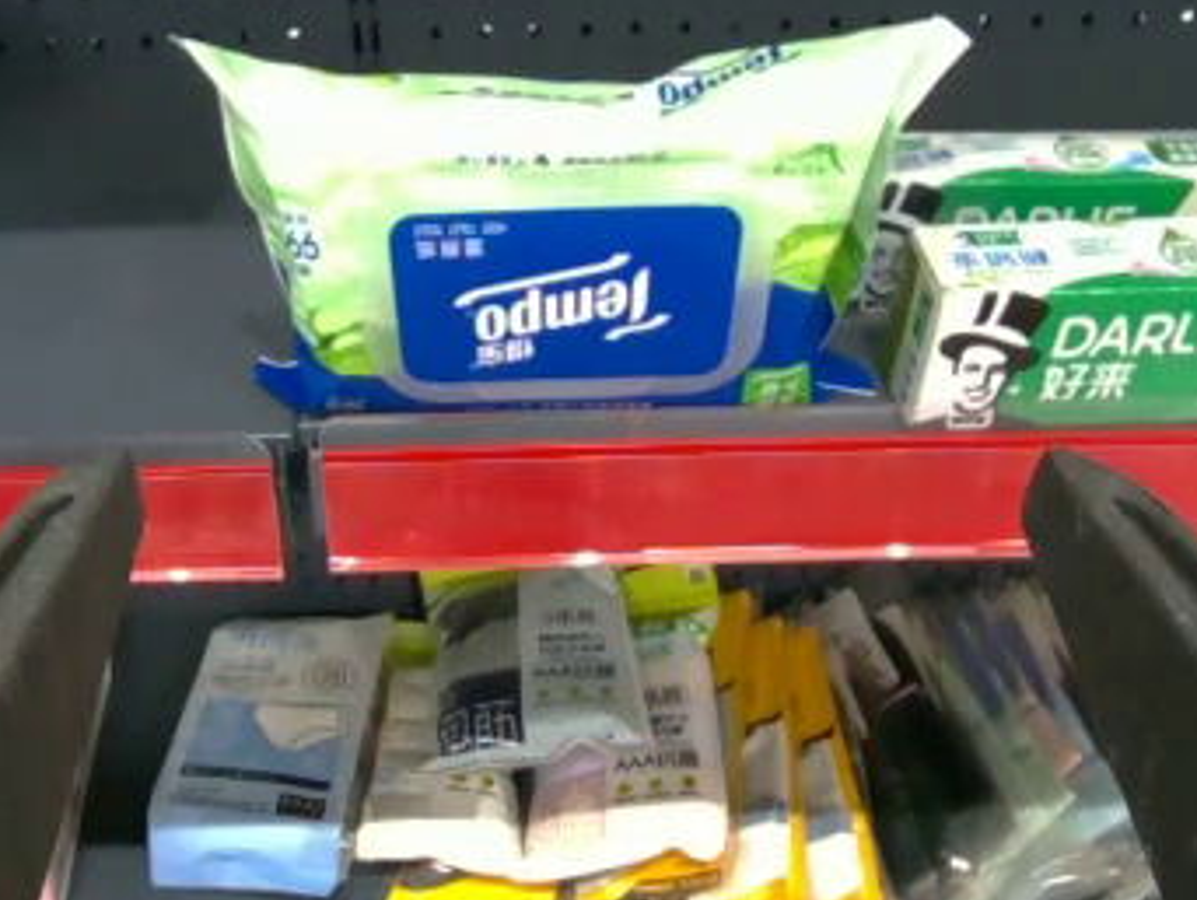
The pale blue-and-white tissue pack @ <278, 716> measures 0.119 m across.
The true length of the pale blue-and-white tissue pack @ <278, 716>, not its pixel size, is 0.180 m.
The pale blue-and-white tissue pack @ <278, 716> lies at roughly 0.744 m from the camera.
